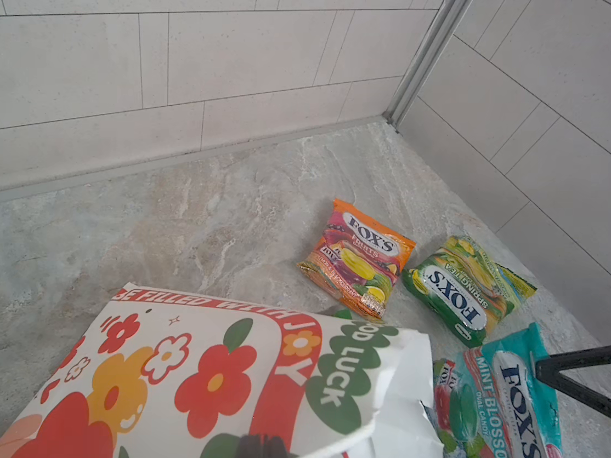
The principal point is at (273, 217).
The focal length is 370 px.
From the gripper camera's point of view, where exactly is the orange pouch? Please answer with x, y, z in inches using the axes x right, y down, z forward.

(5.7, 1.0, 20.9)

